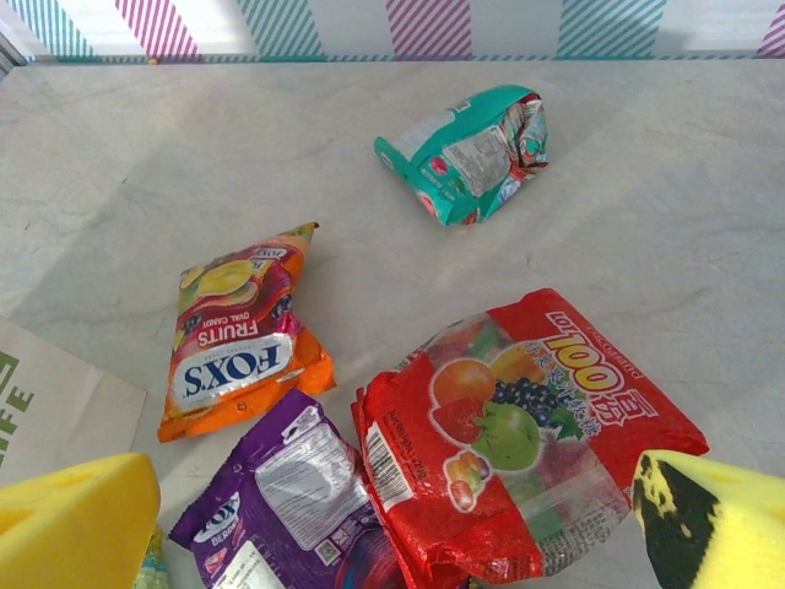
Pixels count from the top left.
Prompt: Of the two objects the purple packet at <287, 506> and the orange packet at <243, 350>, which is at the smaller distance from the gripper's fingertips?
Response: the purple packet

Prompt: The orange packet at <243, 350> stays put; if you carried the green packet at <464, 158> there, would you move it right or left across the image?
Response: left

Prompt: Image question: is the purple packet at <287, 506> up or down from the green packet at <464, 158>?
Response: down

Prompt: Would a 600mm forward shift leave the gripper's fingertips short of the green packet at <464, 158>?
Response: no

